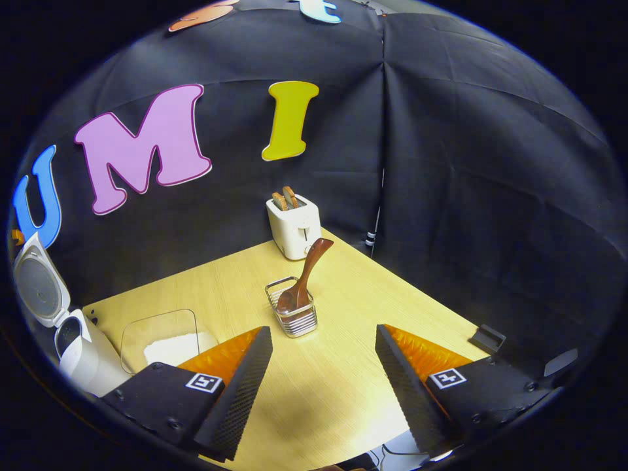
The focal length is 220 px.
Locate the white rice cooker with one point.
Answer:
[82, 353]

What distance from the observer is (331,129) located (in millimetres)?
636

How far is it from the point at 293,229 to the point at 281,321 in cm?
30.5

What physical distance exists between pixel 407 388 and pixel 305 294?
0.317 m

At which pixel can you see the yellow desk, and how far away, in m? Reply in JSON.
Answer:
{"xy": [346, 366], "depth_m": 0.310}

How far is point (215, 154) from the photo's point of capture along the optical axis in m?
0.480

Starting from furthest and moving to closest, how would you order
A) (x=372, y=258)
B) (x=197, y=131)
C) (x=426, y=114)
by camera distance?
(x=372, y=258), (x=426, y=114), (x=197, y=131)

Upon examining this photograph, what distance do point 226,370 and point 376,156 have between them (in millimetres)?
816

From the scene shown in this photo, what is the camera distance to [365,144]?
689 mm

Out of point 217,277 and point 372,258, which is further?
point 372,258

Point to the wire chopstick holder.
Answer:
[292,314]

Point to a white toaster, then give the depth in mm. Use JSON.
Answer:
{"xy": [294, 226], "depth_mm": 582}

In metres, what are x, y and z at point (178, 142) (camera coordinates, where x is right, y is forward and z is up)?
(-0.334, 0.388, 0.261)

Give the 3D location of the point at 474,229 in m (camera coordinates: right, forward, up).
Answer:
(0.514, 0.528, 0.027)

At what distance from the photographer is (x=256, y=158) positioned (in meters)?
0.568

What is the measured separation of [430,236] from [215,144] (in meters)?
0.761

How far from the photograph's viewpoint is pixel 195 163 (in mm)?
449

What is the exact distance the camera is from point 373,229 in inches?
35.33

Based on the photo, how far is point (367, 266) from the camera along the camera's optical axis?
0.583 meters

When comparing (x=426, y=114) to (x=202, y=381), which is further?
(x=426, y=114)

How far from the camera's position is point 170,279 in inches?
23.02
